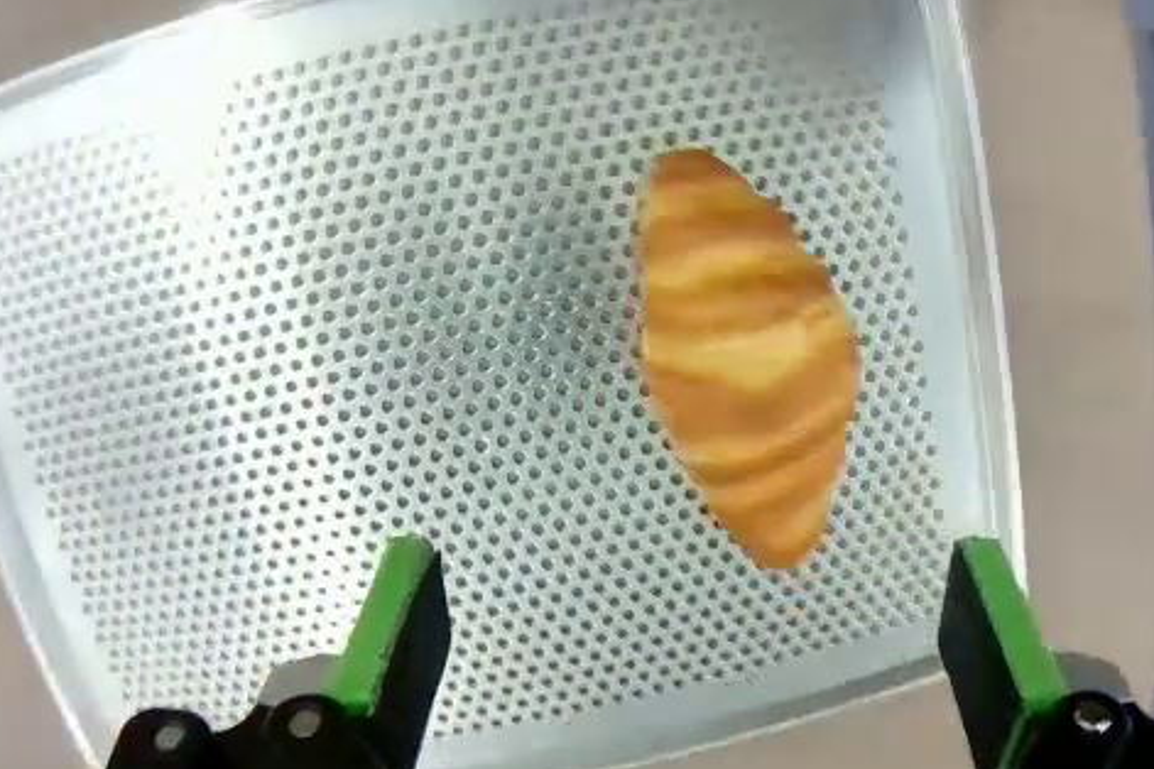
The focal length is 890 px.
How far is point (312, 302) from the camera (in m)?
0.284
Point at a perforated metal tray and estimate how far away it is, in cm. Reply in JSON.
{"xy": [273, 246], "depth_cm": 28.0}
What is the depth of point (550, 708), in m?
0.318
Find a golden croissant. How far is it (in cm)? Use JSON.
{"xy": [748, 351], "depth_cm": 26.0}
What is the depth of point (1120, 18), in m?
0.315
